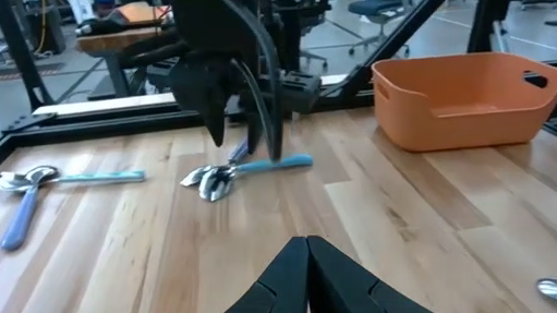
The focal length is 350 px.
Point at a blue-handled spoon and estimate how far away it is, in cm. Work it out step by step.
Location: (217, 179)
Edges: (199, 190), (296, 154)
Span in the image = √((296 - 199)² + (190 - 154)²) = 103 px
Physical span ≈ 12.3 cm
Depth = focal length · physical span / span in the image = 350 · 12.3 / 103 = 41.8 cm
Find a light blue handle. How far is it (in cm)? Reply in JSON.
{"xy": [298, 160], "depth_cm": 41.9}
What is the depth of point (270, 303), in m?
0.064
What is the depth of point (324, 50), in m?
3.916
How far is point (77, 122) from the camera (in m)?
0.566
